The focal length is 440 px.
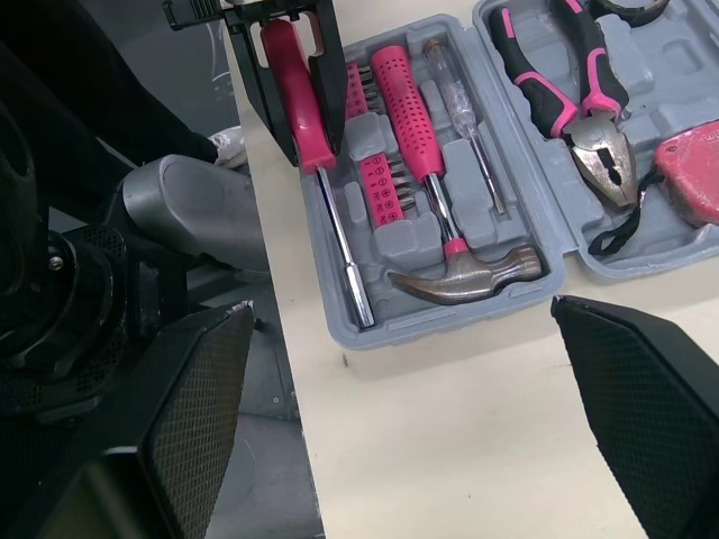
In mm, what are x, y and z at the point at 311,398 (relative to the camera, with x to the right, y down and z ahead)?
(-26, 67, 230)

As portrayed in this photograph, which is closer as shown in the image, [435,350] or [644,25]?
[435,350]

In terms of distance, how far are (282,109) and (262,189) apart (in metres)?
0.075

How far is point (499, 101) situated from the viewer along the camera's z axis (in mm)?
250

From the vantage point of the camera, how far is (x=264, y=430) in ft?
1.113

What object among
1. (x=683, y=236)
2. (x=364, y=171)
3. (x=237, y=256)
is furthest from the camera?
(x=237, y=256)

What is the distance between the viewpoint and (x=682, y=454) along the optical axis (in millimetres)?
61

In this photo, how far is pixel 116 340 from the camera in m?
0.275

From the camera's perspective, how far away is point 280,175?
0.288 meters

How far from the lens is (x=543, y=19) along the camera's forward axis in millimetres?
277

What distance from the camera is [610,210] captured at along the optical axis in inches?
8.72

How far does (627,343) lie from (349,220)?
0.189 metres

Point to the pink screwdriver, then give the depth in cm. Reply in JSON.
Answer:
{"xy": [337, 236], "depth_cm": 24.3}

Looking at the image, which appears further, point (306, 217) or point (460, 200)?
point (306, 217)

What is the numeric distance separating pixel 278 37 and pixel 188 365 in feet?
0.670

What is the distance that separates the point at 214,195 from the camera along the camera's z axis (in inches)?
15.98

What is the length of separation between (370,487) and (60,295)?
0.198m

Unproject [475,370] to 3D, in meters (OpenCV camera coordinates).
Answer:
(0.056, 0.049, 0.217)
